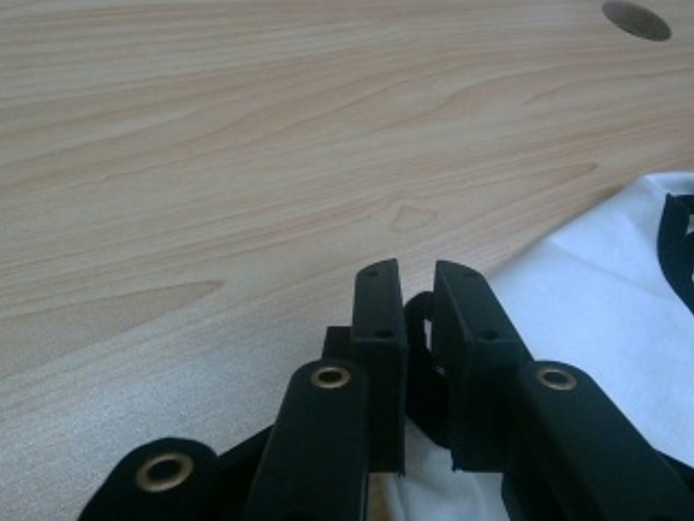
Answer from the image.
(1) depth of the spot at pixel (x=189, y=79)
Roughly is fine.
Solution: 206 millimetres or so.
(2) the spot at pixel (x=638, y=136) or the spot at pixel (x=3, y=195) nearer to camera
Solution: Should be the spot at pixel (x=3, y=195).
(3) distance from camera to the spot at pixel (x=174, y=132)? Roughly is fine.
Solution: Its depth is about 187 millimetres.
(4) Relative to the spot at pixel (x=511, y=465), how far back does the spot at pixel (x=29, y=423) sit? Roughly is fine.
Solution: I'd say 52 millimetres.
